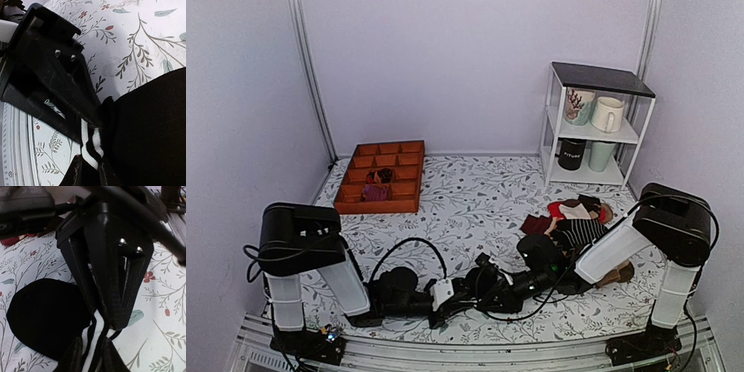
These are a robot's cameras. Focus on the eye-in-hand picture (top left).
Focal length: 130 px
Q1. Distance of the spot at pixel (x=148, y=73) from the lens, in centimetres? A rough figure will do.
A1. 10 cm

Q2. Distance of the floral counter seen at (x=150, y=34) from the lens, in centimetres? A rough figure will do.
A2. 11 cm

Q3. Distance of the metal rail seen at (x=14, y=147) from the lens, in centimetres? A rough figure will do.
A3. 18 cm

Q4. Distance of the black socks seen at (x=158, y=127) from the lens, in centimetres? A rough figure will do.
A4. 8 cm

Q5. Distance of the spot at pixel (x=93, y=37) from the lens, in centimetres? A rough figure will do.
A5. 16 cm

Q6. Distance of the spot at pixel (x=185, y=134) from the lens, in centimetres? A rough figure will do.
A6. 7 cm

